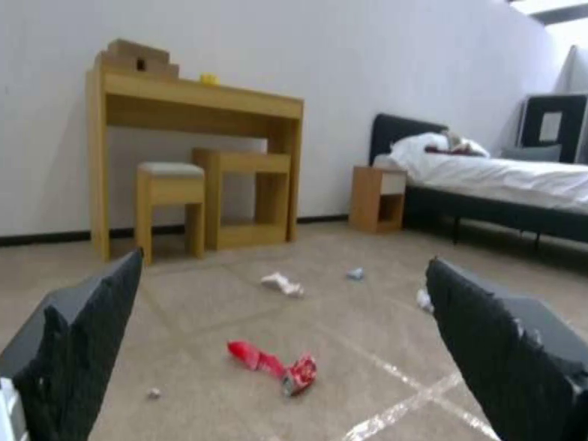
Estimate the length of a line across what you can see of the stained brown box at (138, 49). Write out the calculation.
Physical span ≈ 30.6 cm
Edge pixels: (109, 44), (169, 56)
Apparent span = √((169 - 109)² + (56 - 44)²) = 61 px
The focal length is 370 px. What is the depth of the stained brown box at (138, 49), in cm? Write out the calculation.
Depth = focal length · physical span / apparent span = 370 · 30.6 / 61 = 185.6 cm
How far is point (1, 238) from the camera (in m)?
2.036
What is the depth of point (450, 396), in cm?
110.1
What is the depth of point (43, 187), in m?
2.115
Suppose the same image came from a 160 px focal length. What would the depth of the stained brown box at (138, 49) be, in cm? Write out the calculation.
Depth = focal length · physical span / apparent span = 160 · 30.6 / 61 = 80.3 cm
